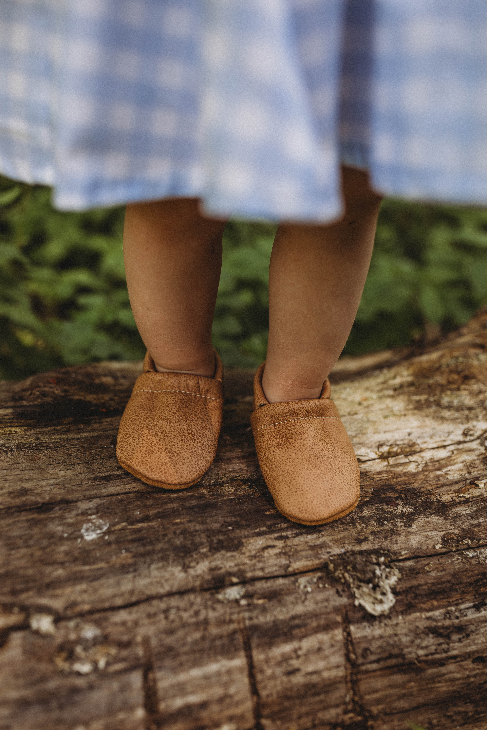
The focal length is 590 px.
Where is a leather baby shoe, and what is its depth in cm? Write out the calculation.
Pixel: (304, 456)
Opposite edges: (262, 364), (334, 519)
Size in the image = √((334 - 262)² + (519 - 364)²) = 171 px
True size ≈ 10.5 cm
Distance = focal length × true size / size in the image = 590 × 10.5 / 171 = 36.2 cm
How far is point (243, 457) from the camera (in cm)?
39.9
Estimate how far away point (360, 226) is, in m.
0.31
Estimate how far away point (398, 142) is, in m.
0.25
